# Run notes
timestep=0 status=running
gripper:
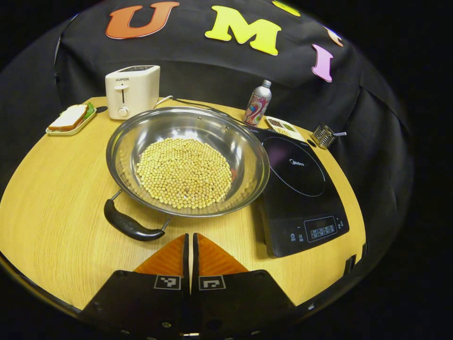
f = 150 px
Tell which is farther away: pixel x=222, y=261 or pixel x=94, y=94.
pixel x=94, y=94
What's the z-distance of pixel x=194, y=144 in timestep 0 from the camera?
31.8 cm
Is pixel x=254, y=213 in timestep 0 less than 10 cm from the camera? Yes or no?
no
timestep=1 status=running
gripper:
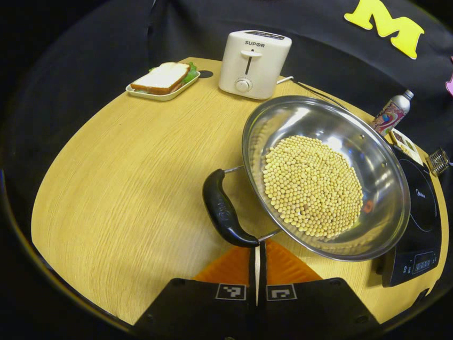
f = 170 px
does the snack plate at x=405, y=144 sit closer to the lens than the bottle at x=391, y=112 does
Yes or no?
no
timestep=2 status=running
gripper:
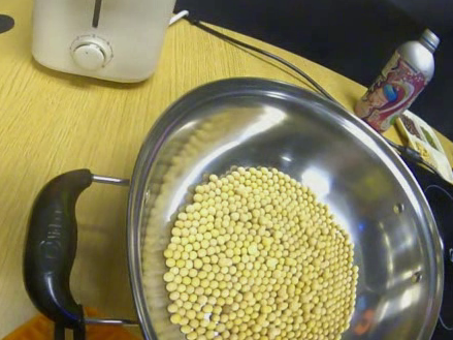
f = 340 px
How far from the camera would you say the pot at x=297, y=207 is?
27.7 cm
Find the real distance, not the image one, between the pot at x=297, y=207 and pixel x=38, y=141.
21.7 cm
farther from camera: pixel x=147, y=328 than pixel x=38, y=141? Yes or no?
no
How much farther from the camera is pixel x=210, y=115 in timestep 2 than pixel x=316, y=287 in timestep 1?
17.1 cm
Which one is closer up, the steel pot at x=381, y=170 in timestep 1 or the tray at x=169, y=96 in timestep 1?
the steel pot
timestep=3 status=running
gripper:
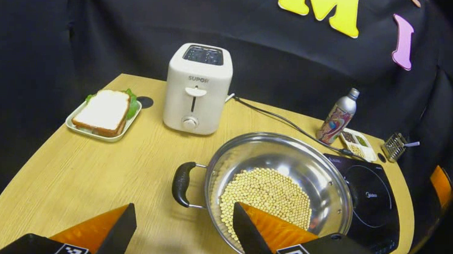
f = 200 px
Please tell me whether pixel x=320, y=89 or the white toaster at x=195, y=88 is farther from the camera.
pixel x=320, y=89
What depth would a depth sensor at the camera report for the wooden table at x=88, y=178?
25.2 cm
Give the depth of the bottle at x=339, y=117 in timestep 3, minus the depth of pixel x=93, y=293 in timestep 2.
29.2 cm
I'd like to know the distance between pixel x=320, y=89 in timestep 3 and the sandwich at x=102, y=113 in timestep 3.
73.8 cm
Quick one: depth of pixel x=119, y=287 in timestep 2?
18.2 cm
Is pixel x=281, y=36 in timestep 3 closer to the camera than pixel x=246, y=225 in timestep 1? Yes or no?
no
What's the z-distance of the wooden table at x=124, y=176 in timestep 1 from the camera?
21.4 cm
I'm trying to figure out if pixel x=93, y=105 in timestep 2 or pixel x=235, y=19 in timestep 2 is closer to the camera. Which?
pixel x=93, y=105 in timestep 2
